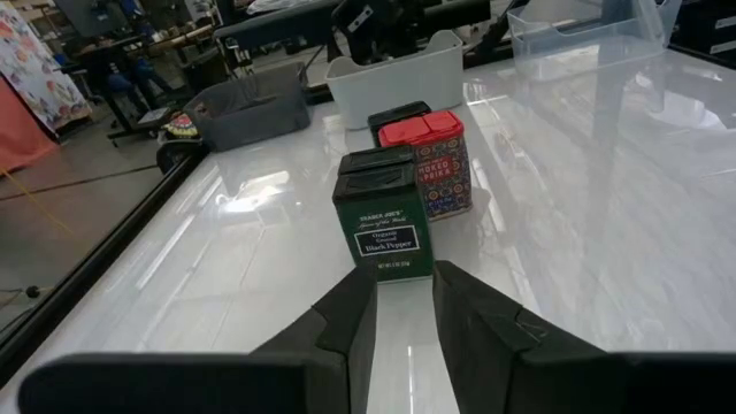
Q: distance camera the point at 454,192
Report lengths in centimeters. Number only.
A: 32.2
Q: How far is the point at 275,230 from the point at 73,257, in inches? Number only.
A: 103.3
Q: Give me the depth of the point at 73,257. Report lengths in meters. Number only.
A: 2.303
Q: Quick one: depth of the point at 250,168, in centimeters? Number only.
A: 53.4
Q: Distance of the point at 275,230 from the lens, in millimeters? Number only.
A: 383
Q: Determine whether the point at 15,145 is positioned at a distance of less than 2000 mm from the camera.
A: No
